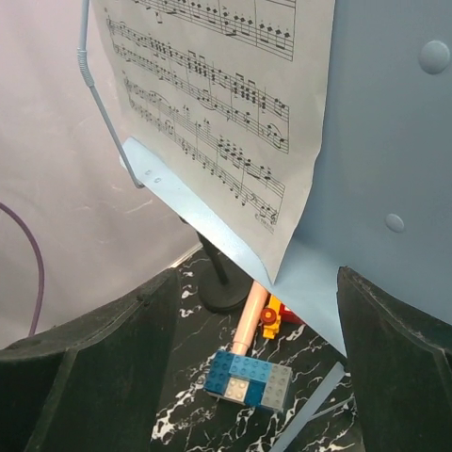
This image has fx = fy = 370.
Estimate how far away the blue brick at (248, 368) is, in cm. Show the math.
Physical size: about 6.0 cm
Edges: (232, 365), (268, 373)
Apparent size = sqrt((268 - 232)^2 + (373 - 365)^2) = 37 px
Depth = focal length * physical size / apparent size = 370 * 6.0 / 37 = 60.0 cm
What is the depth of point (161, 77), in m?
0.23
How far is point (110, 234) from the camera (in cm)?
70.8
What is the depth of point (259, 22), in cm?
13.9
